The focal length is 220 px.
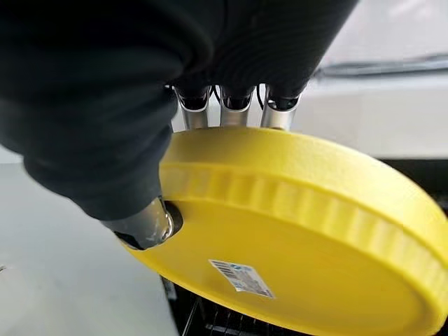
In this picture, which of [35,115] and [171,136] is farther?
[171,136]

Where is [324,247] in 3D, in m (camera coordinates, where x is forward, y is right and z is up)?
(0.123, 0.061, -0.038)

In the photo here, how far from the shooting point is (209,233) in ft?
0.511

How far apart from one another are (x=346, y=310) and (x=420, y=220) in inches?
5.36

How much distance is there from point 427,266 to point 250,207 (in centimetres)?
7.6

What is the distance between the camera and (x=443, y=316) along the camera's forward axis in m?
0.115

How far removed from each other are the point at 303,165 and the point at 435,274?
0.244 feet

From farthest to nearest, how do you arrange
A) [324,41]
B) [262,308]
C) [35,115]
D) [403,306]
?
[262,308] > [403,306] > [324,41] > [35,115]

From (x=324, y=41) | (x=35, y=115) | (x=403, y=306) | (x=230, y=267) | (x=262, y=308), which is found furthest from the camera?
(x=262, y=308)

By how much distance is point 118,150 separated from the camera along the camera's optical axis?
0.176 feet

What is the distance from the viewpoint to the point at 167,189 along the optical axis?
10.8 cm

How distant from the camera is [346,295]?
0.168 metres

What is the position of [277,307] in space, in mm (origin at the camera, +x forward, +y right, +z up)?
(224, 64, -129)

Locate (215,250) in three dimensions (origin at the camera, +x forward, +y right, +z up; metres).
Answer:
(0.176, 0.001, -0.057)

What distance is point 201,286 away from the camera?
0.800 ft

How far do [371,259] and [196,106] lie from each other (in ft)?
0.359

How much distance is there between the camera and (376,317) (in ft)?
0.545

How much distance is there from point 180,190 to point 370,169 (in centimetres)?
8.0

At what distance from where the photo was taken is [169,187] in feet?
0.354

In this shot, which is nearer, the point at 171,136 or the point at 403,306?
the point at 171,136

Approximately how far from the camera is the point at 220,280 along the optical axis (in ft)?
0.725

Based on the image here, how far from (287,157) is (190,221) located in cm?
8.5

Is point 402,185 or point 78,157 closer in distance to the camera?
point 78,157
